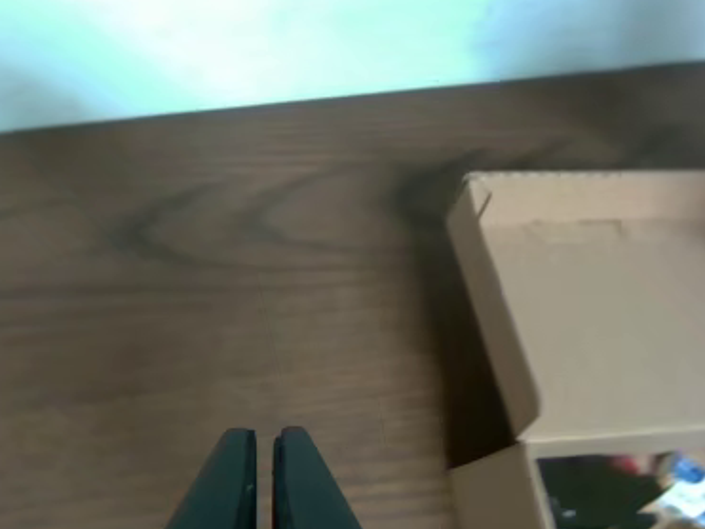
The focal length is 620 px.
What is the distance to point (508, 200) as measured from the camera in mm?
374

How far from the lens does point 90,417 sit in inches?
14.05

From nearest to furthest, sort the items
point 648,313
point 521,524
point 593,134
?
point 521,524 < point 648,313 < point 593,134

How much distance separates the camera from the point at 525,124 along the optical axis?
541mm

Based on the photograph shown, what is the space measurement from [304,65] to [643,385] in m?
0.30

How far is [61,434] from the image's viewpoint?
1.144ft

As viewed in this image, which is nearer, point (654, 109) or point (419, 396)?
point (419, 396)

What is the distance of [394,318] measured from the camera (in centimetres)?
43.5

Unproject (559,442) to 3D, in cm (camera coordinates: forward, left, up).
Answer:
(32.2, -9.9, -8.7)

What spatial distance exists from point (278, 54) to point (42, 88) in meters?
0.17

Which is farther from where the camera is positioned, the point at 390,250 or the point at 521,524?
the point at 390,250

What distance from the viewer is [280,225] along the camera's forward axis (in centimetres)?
44.4

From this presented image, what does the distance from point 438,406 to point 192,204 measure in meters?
0.22

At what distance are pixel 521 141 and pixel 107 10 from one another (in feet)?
1.12

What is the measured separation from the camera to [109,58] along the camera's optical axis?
393 millimetres

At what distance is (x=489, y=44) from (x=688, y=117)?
20.9 cm

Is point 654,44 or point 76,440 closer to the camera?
point 76,440

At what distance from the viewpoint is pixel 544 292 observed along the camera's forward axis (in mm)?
367

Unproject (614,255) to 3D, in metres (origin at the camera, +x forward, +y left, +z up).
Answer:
(0.393, -0.154, 0.006)

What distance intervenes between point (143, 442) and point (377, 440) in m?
0.14

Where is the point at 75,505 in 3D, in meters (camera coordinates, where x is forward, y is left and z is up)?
(0.336, 0.158, -0.137)

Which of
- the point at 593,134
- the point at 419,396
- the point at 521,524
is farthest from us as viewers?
the point at 593,134

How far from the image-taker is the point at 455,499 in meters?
0.39
